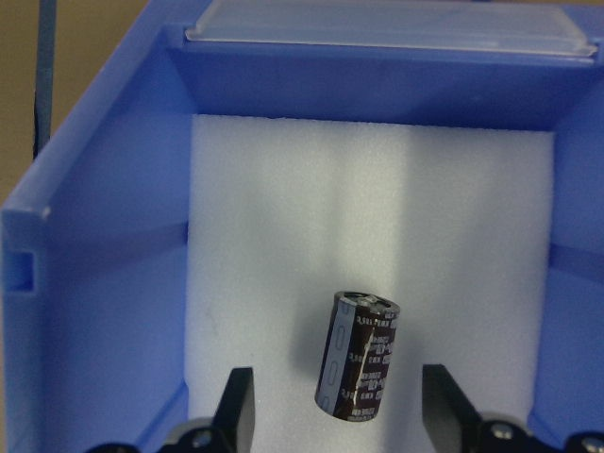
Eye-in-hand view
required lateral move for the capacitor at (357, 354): Right
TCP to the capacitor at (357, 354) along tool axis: 32 mm
